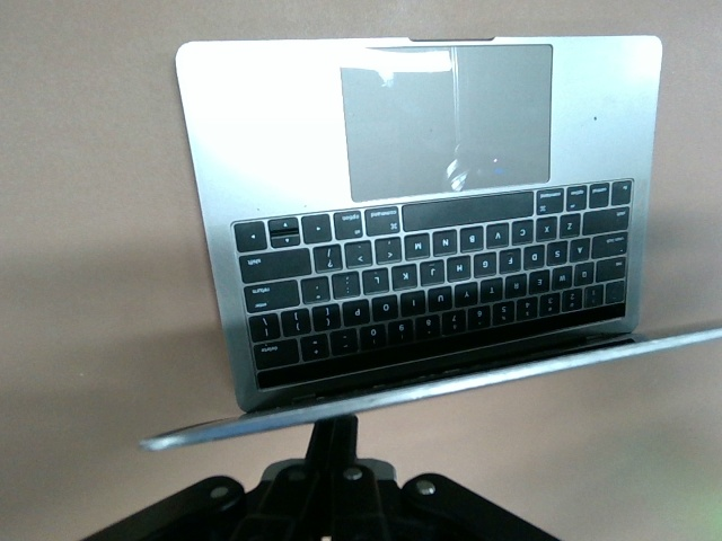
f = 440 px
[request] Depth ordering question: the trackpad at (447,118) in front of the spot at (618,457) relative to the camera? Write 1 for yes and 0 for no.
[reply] 1
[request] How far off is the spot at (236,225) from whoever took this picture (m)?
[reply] 0.244 m.
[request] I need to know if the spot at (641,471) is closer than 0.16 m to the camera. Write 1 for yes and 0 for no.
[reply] 0
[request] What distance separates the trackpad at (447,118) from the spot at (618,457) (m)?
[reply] 0.325 m.
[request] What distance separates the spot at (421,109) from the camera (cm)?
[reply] 25.5 cm.
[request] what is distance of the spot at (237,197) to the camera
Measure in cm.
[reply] 24.0 cm.
